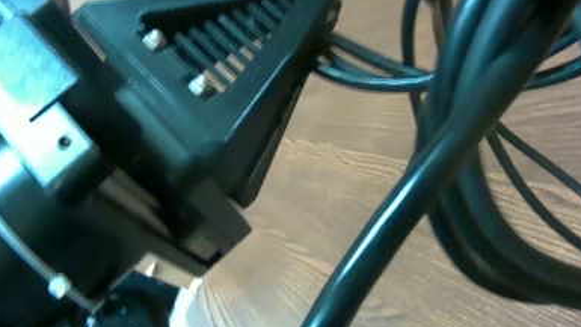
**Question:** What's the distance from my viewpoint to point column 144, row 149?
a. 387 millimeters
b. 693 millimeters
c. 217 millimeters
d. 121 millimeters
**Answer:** d

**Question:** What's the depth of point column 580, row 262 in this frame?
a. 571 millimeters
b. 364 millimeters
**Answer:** b

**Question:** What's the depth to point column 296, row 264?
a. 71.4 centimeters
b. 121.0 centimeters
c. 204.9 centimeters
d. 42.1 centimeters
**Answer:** a

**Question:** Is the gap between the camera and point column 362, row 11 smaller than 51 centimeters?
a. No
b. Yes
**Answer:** a

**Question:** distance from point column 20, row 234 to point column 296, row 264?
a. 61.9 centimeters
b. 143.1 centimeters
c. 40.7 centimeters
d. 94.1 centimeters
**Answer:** a

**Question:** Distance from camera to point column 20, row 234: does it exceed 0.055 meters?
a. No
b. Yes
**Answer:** b

